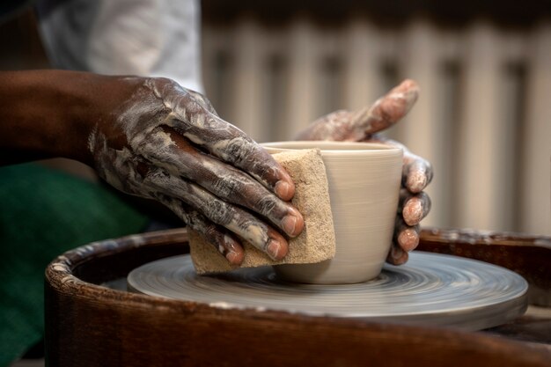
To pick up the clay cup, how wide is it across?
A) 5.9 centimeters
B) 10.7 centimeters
B
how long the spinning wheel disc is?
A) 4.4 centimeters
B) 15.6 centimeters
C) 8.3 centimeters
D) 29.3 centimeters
D
